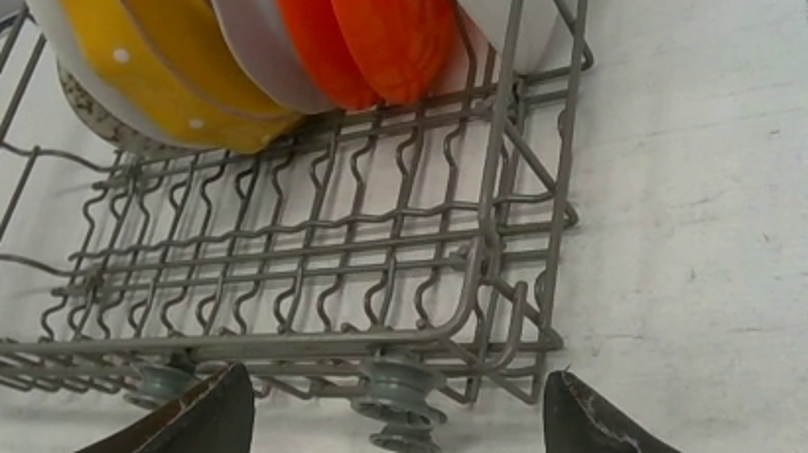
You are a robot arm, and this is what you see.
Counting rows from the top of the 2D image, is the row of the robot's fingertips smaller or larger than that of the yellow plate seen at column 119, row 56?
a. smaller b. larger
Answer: b
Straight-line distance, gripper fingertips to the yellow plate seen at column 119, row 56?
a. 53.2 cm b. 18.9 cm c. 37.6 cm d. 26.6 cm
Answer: d
